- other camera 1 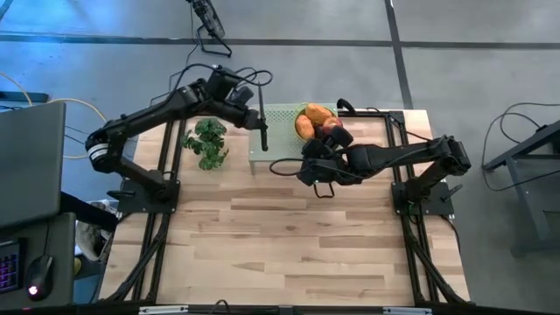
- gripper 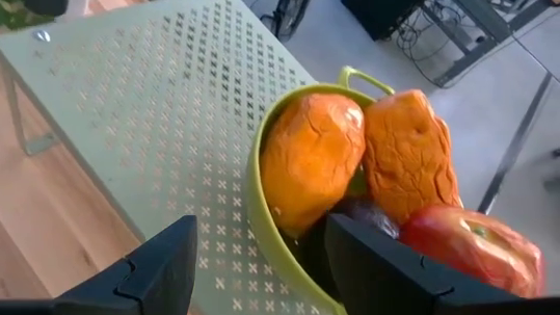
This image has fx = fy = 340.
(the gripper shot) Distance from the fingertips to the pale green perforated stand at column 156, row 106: 0.167 meters.
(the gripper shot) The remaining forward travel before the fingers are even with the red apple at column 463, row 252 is 0.018 meters.
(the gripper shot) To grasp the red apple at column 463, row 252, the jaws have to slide right.
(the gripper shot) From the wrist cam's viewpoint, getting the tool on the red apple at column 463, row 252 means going down.
